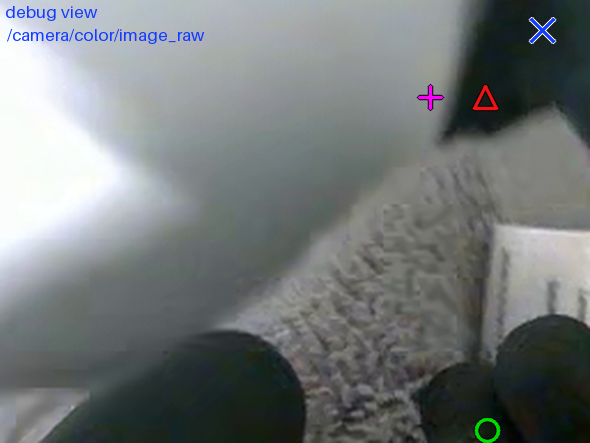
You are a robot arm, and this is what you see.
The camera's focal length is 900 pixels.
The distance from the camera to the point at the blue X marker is 8 inches.
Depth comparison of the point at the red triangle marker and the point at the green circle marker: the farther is the point at the red triangle marker.
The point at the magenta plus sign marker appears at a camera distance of 8 inches.
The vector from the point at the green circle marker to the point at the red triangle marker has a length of 4 inches.
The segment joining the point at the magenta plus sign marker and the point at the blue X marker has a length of 1 inch.
